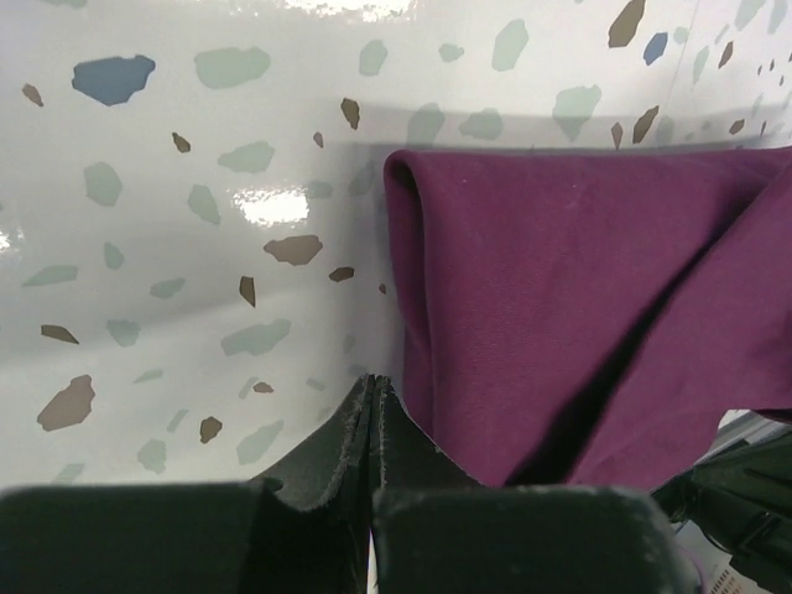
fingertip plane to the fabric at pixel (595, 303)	33 millimetres.
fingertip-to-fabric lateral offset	77 millimetres right.
